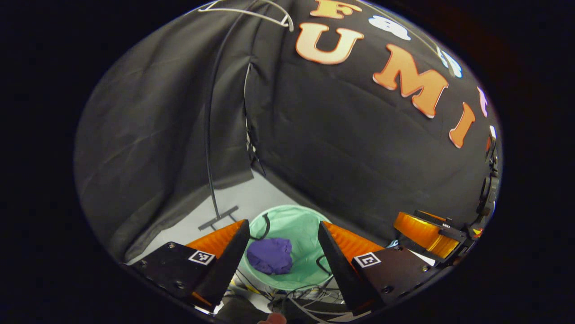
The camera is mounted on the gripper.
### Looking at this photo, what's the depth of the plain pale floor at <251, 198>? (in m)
0.986 m

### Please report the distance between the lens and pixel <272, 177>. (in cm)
112.7 cm

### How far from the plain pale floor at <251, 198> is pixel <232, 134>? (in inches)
20.4 in

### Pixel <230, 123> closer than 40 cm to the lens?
no

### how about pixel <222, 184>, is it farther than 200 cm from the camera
no

